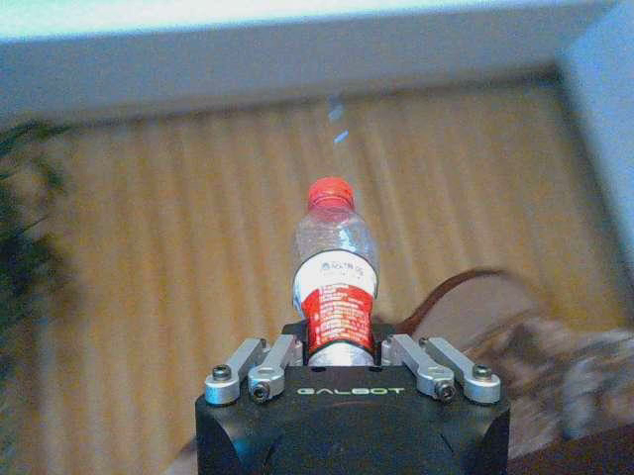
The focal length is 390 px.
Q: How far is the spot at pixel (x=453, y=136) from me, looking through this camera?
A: 204.3 cm
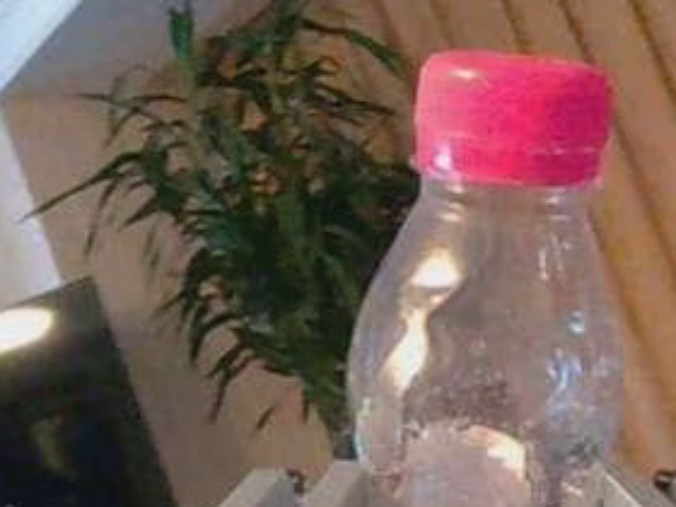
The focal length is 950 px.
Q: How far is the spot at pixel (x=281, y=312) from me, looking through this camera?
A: 214.5 cm
